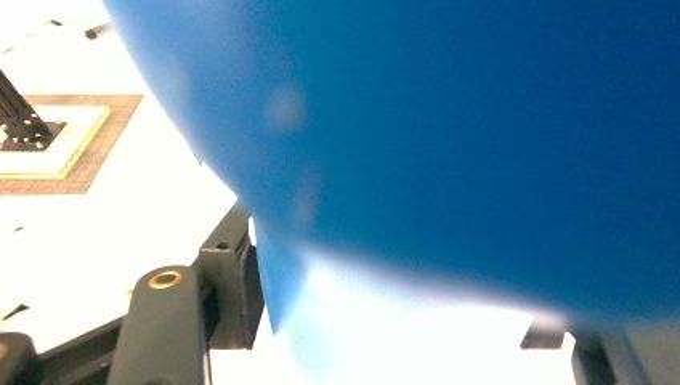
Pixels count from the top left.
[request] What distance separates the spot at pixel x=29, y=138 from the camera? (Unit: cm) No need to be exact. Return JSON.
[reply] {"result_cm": 64}
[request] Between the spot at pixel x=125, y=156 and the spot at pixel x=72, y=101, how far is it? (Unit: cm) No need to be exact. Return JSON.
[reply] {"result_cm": 21}
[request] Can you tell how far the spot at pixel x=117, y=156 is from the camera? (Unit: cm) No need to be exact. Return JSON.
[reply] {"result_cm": 64}
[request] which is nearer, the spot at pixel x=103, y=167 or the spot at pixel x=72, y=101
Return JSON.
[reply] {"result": "spot at pixel x=103, y=167"}
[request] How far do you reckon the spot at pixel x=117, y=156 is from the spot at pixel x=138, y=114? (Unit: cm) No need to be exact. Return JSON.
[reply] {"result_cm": 13}
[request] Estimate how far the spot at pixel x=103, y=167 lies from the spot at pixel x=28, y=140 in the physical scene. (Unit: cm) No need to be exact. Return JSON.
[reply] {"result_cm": 16}
